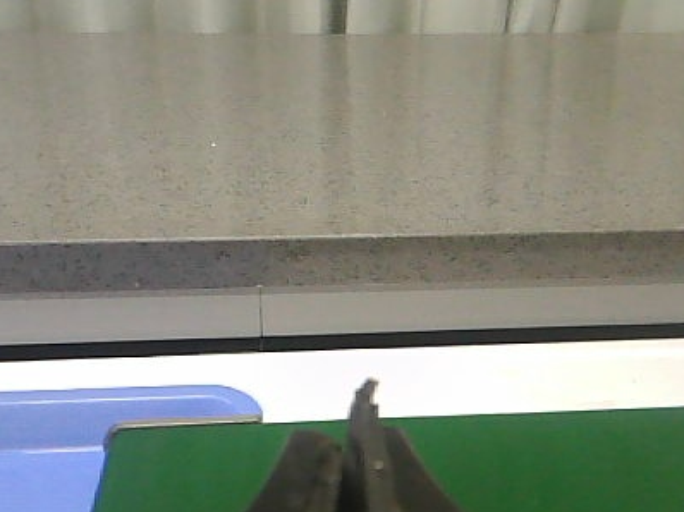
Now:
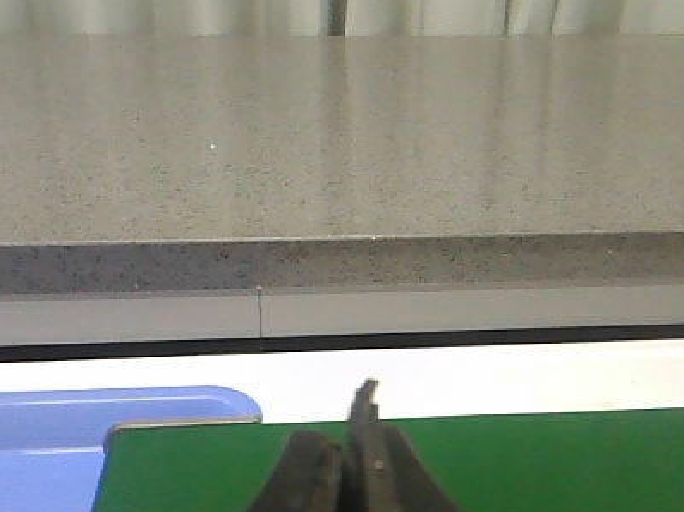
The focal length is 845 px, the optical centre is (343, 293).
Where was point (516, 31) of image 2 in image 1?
[517, 30]
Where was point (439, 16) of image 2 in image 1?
[440, 14]
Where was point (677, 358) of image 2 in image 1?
[678, 357]
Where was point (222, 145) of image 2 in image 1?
[223, 143]
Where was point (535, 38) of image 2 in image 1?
[536, 36]
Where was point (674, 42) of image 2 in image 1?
[676, 40]
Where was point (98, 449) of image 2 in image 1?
[99, 448]
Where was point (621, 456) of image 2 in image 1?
[622, 456]
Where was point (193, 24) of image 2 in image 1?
[194, 22]
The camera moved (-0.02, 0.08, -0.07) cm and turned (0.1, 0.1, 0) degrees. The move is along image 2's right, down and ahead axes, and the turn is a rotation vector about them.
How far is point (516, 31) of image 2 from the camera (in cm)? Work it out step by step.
In image 1: (517, 30)
Lens distortion: small
Corrected for the turn = (517, 30) rotated by (-0.1, -0.1, 0) degrees = (515, 32)
Disparity in x = 515 - 516 = -1 px, too small to triangulate
Depth ≈ 113.6 cm
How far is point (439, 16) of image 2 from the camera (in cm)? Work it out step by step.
In image 1: (440, 14)
Lens distortion: small
Corrected for the turn = (440, 14) rotated by (-0.1, -0.1, 0) degrees = (438, 16)
Disparity in x = 438 - 439 = -1 px, too small to triangulate
Depth ≈ 111.7 cm
